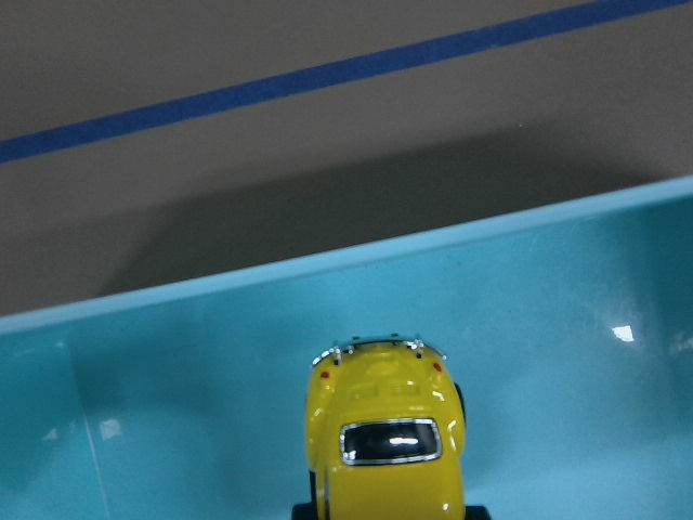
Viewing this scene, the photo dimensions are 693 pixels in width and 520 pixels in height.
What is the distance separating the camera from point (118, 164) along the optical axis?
0.752ft

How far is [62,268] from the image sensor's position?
0.766 ft

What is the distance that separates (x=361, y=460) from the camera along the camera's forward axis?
4.99 inches

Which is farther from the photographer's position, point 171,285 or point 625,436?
point 625,436

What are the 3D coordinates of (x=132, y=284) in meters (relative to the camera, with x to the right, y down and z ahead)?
(-0.099, 0.012, 0.232)

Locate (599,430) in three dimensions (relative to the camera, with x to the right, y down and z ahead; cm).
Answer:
(11.3, 7.7, 22.3)

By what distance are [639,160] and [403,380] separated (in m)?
0.156

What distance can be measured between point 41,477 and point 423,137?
0.213 m

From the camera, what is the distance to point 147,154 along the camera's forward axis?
22.8 cm

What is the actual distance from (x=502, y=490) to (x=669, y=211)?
5.63 inches

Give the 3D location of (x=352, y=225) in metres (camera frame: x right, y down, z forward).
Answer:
(0.003, -0.015, 0.224)

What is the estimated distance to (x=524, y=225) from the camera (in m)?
0.126

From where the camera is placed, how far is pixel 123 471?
234 millimetres

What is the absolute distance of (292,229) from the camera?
8.90 inches

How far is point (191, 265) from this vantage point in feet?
0.754

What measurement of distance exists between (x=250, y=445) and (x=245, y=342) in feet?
0.158

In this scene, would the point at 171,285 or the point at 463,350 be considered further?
the point at 463,350

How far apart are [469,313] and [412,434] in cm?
10.3

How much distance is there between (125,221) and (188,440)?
10.6 cm

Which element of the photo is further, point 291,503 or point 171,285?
point 291,503

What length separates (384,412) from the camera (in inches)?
5.19
